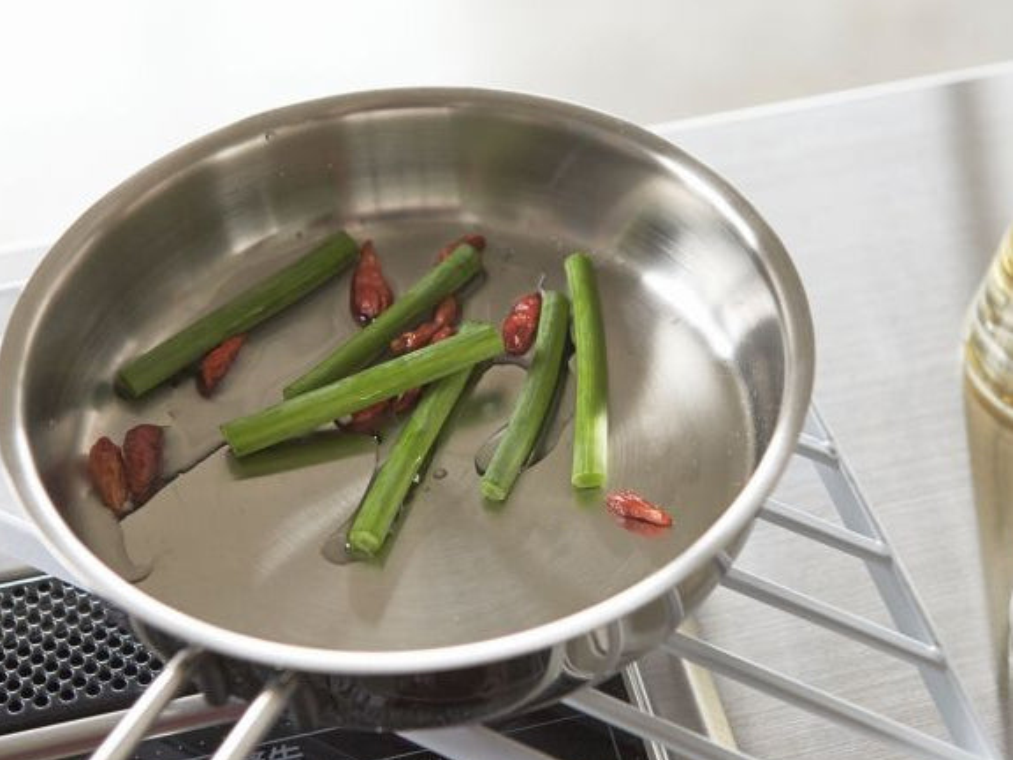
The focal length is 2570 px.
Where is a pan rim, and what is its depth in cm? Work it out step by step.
Pixel: (403, 657)
Opposite edges: (2, 438), (811, 361)
Apparent span = sqrt((811 - 2)^2 + (438 - 361)^2) = 813 px
Physical span: about 20.4 cm
Distance = focal length * physical span / apparent span = 2570 * 20.4 / 813 = 64.5 cm
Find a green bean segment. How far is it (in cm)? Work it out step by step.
Pixel: (361, 389)
Opposite edges: (231, 442), (498, 336)
Apparent span = sqrt((498 - 231)^2 + (442 - 336)^2) = 287 px
Physical span: about 8.3 cm
Distance = focal length * physical span / apparent span = 2570 * 8.3 / 287 = 74.3 cm
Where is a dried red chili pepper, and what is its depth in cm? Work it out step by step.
Pixel: (368, 287)
Opposite edges: (364, 324), (370, 241)
Apparent span = sqrt((370 - 364)^2 + (324 - 241)^2) = 83 px
Physical span: about 2.5 cm
Distance = focal length * physical span / apparent span = 2570 * 2.5 / 83 = 77.4 cm
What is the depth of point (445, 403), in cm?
74.2
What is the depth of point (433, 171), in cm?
78.8
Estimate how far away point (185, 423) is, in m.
0.749
